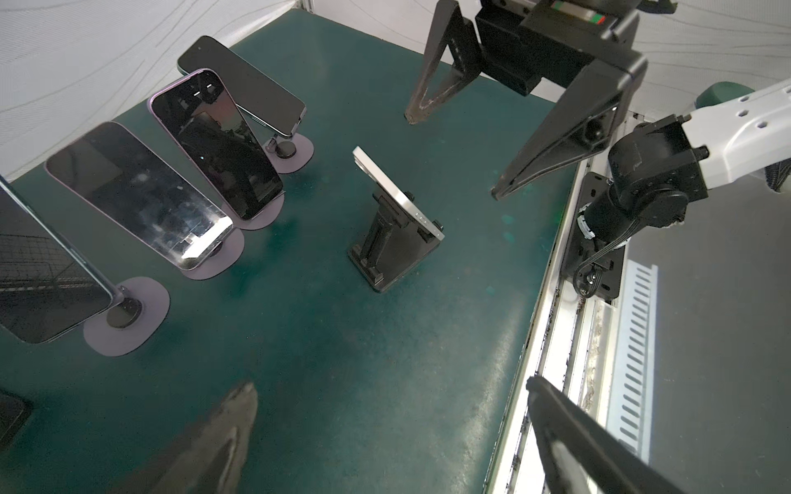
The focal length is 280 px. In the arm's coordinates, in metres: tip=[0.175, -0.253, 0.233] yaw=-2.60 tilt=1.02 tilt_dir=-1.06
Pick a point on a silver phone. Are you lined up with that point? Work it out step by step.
Silver phone: pixel (363, 161)
Going straight down, the gripper lands at: (378, 413)
Gap right in the picture ≈ -0.016 m
Gap up in the picture ≈ 0.160 m
Picture right, in the arm's axes = (cos(yaw), sin(yaw)) = (cos(-2.60), sin(-2.60)) = (-0.857, -0.516)
Picture up, in the arm's axes = (-sin(yaw), cos(yaw)) = (0.516, -0.857)
Move = gap right * picture right + gap up * picture up = -0.016 * (-0.857, -0.516) + 0.160 * (0.516, -0.857) = (0.096, -0.129) m
Target = tip + move = (0.175, -0.253) + (0.096, -0.129) = (0.271, -0.382) m
Length of the move = sqrt(0.096^2 + (-0.129)^2) = 0.161 m
Lined up (within 0.02 m)? 0.161 >= 0.02, so no
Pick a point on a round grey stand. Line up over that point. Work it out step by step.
Round grey stand: pixel (218, 263)
Going straight down, the gripper lands at: (378, 413)
Gap right in the picture ≈ -0.207 m
Gap up in the picture ≈ 0.157 m
Picture right, in the arm's axes = (cos(yaw), sin(yaw)) = (cos(-2.60), sin(-2.60)) = (-0.857, -0.516)
Picture up, in the arm's axes = (-sin(yaw), cos(yaw)) = (0.516, -0.857)
Move = gap right * picture right + gap up * picture up = -0.207 * (-0.857, -0.516) + 0.157 * (0.516, -0.857) = (0.258, -0.028) m
Target = tip + move = (0.175, -0.253) + (0.258, -0.028) = (0.433, -0.281) m
Length of the move = sqrt(0.258^2 + (-0.028)^2) = 0.260 m
Lined up before the move (within 0.02 m)? 0.260 >= 0.02, so no
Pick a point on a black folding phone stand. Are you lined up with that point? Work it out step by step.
Black folding phone stand: pixel (380, 248)
Going straight down, the gripper lands at: (378, 413)
Gap right in the picture ≈ 0.001 m
Gap up in the picture ≈ 0.150 m
Picture right, in the arm's axes = (cos(yaw), sin(yaw)) = (cos(-2.60), sin(-2.60)) = (-0.857, -0.516)
Picture up, in the arm's axes = (-sin(yaw), cos(yaw)) = (0.516, -0.857)
Move = gap right * picture right + gap up * picture up = 0.001 * (-0.857, -0.516) + 0.150 * (0.516, -0.857) = (0.077, -0.129) m
Target = tip + move = (0.175, -0.253) + (0.077, -0.129) = (0.252, -0.382) m
Length of the move = sqrt(0.077^2 + (-0.129)^2) = 0.150 m
Lined up (within 0.02 m)? 0.150 >= 0.02, so no
